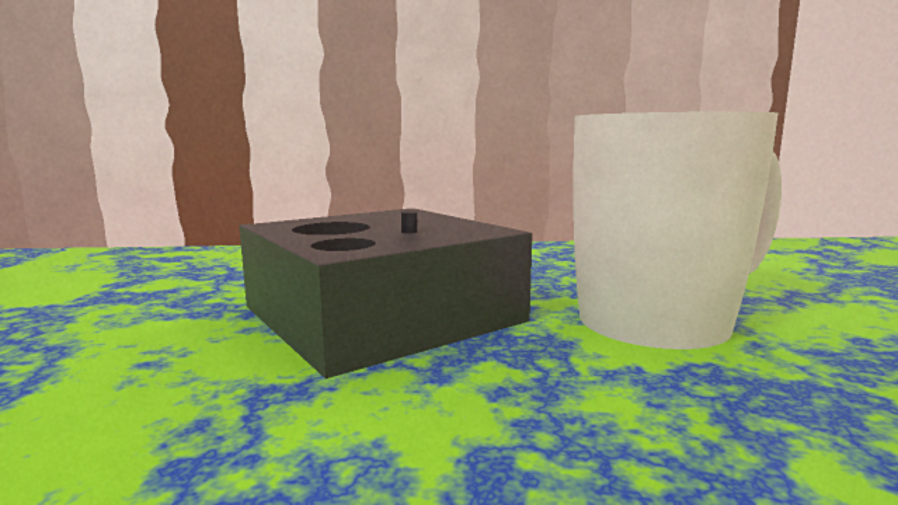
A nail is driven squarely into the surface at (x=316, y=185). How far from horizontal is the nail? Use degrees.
Approx. 0 degrees
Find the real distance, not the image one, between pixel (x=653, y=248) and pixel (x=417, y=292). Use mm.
Approx. 114 millimetres
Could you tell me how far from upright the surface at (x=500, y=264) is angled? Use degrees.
Approx. 0 degrees
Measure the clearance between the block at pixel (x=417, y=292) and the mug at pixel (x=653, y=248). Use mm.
Approx. 24 millimetres
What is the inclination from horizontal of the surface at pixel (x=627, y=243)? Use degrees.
Approx. 86 degrees
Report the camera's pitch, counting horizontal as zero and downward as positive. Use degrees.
Approx. 13 degrees
